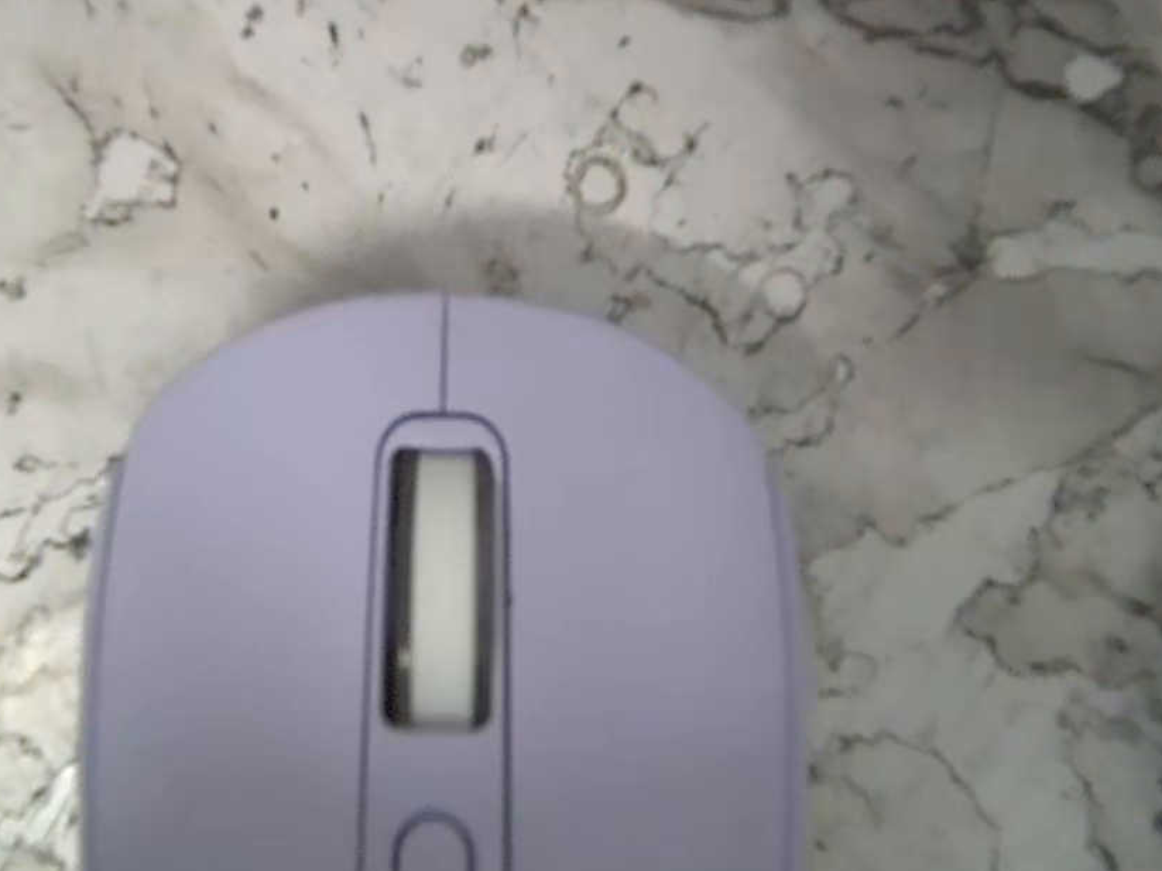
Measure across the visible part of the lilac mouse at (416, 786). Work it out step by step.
Actual size ≈ 5.2 cm
Edges: (83, 783), (800, 790)
Size in pixels = √((800 - 83)² + (790 - 783)²) = 717 px
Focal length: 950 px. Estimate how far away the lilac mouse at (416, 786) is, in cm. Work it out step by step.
Depth = focal length × actual size / size in pixels = 950 × 5.2 / 717 = 6.9 cm
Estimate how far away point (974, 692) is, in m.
0.10
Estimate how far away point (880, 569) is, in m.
0.10
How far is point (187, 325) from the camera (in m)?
0.09
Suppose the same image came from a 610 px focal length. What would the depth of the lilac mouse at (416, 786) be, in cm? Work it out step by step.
Depth = focal length × actual size / size in pixels = 610 × 5.2 / 717 = 4.4 cm
